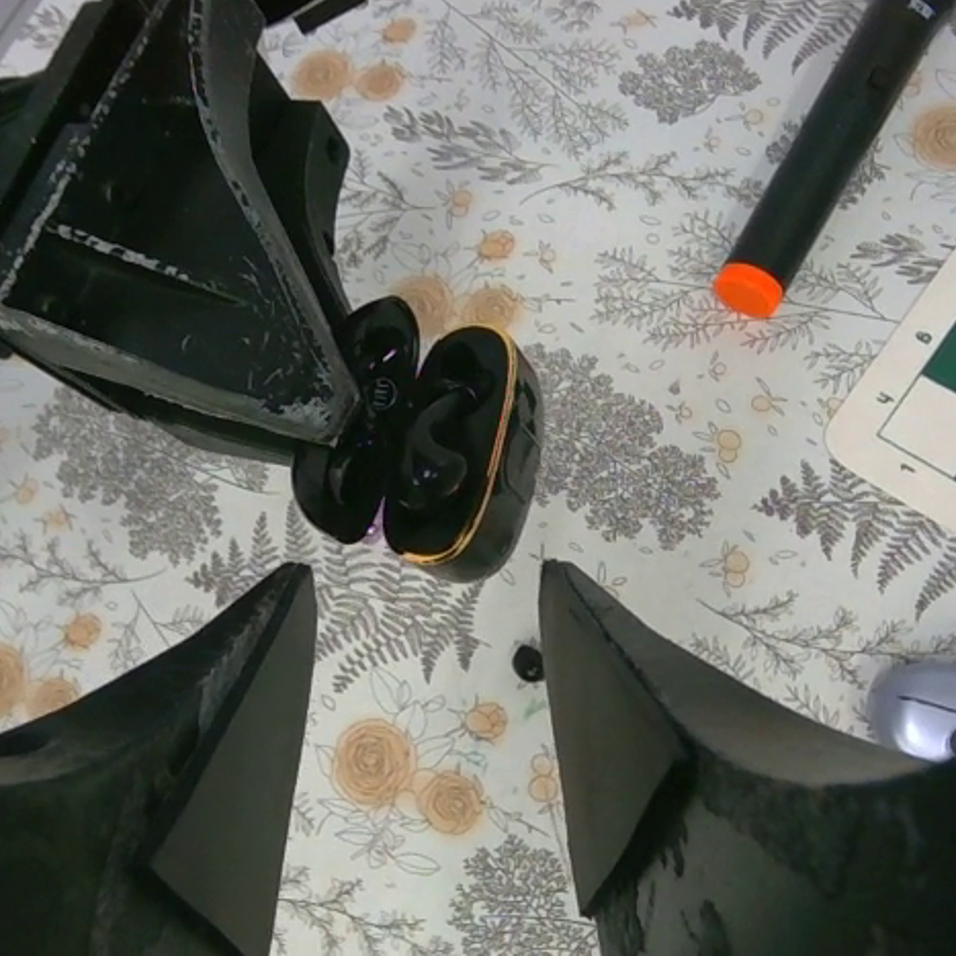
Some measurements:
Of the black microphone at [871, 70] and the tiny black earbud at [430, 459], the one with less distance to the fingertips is the tiny black earbud.
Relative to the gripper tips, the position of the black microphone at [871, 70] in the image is higher.
